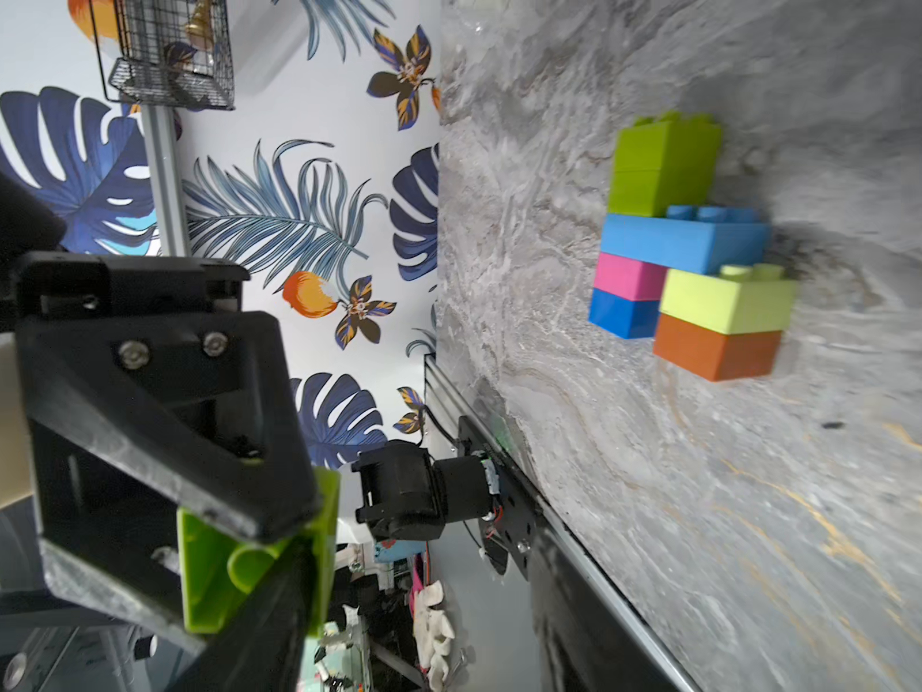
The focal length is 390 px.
- Vertical gripper aim correction toward the lime green studded plastic brick at (741, 301) (wrist cam): up
- Vertical gripper aim correction toward the small orange lego brick at (718, 356) (wrist cam): up
- Vertical gripper aim correction toward the long blue brick at (683, 243) (wrist cam): up
- the long blue brick at (683, 243) left-right offset from the gripper axis: 11 centimeters to the right
- side shift to align with the lime green studded plastic brick at (741, 301): 12 centimeters to the right
